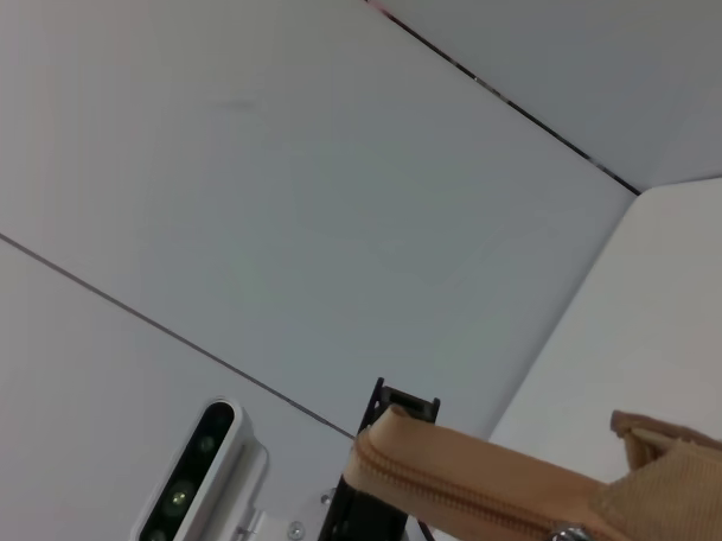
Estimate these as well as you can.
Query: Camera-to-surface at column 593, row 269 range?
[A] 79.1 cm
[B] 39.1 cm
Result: A
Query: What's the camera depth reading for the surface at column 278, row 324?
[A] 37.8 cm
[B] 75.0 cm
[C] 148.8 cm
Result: B
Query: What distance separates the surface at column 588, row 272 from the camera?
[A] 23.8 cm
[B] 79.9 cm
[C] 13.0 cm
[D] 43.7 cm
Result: B
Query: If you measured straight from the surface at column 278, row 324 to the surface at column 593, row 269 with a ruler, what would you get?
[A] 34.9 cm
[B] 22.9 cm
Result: A
